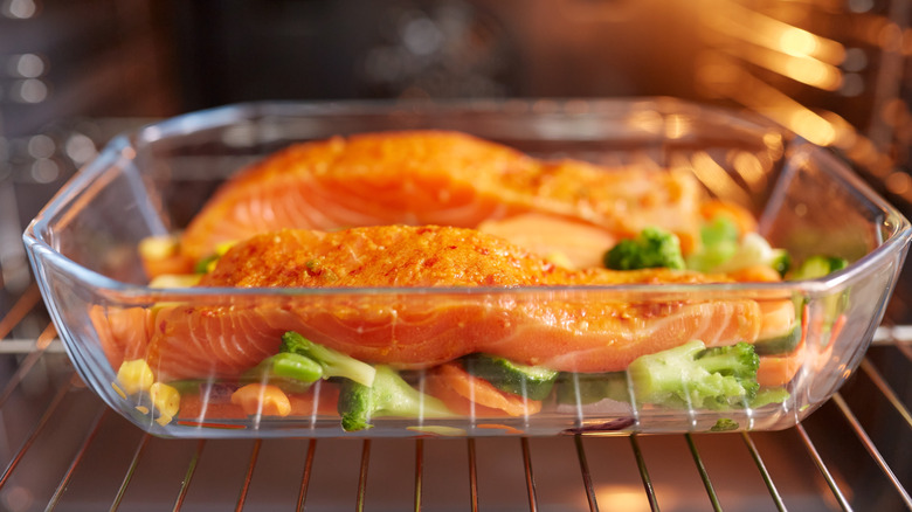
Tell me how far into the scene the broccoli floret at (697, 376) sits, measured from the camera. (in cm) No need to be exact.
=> That's 37 cm.
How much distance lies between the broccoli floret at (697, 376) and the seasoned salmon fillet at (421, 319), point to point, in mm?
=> roughly 86 mm
